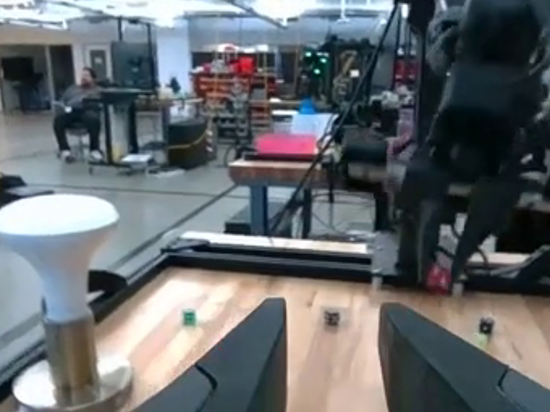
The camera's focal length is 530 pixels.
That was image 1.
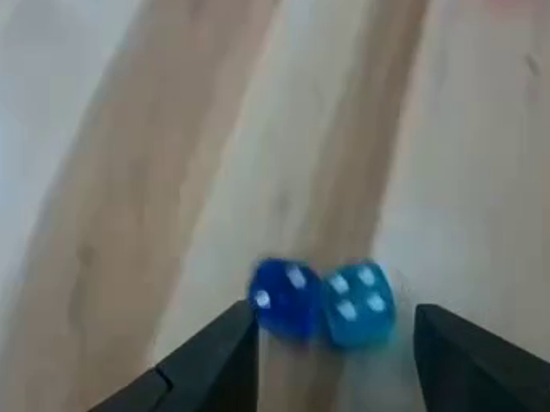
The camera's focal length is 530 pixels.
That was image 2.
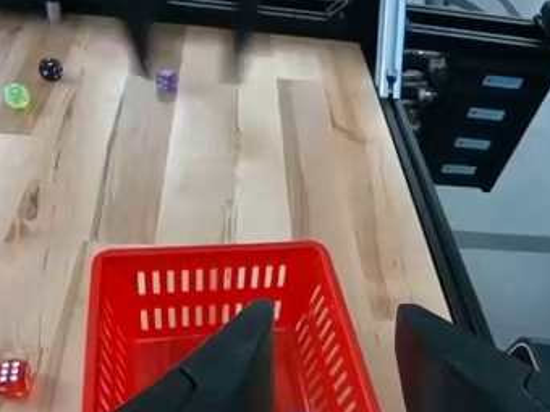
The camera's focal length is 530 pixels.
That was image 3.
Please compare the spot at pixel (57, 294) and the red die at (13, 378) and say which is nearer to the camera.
The red die at (13, 378).
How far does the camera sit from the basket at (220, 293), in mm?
About 272 mm.
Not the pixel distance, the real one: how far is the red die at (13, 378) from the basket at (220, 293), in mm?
About 105 mm.
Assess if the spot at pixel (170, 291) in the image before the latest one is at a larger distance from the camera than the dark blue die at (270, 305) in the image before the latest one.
Yes.
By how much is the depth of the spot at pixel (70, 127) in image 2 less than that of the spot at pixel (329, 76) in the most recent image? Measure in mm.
364 mm.
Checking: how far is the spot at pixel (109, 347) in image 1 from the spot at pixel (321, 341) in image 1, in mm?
About 212 mm.
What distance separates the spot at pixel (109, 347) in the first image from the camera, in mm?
About 515 mm.
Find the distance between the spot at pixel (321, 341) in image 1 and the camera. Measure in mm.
About 522 mm.
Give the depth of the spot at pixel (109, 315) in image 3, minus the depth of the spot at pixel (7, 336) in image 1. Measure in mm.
-2012 mm.
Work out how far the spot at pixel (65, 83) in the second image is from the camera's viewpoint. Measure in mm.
About 162 mm.
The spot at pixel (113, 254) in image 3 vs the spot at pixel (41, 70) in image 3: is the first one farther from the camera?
No.
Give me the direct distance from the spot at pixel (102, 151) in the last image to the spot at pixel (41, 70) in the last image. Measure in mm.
About 112 mm.
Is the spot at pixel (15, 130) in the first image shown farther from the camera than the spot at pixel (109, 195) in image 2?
Yes.
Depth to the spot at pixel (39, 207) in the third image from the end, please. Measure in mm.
About 415 mm.
